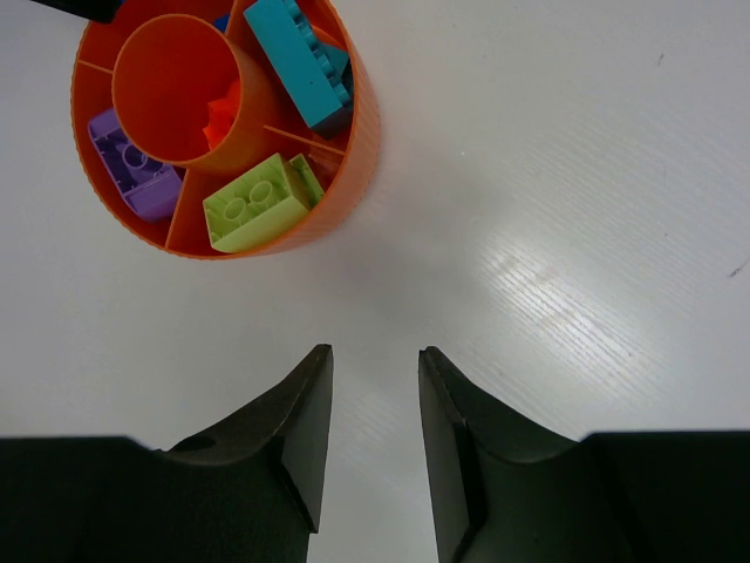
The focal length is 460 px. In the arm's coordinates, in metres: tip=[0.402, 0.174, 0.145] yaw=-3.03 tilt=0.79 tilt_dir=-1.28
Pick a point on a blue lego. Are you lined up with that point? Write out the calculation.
Blue lego: at (306, 69)
Going straight down, the gripper lands at: (420, 299)
Offset right in the image ~ -0.044 m
Offset up in the image ~ 0.117 m
Image right, in the arm's axes = (cos(yaw), sin(yaw)) = (cos(-3.03), sin(-3.03)) = (-0.994, -0.111)
Image up, in the arm's axes = (-sin(yaw), cos(yaw)) = (0.111, -0.994)
Move = offset right * image right + offset up * image up = -0.044 * (-0.994, -0.111) + 0.117 * (0.111, -0.994) = (0.057, -0.111) m
Target = tip + move = (0.402, 0.174) + (0.057, -0.111) = (0.459, 0.063) m
Distance to move = sqrt(0.057**2 + (-0.111)**2) = 0.125 m
Lined up (within 0.02 m)? 0.125 >= 0.02, so no
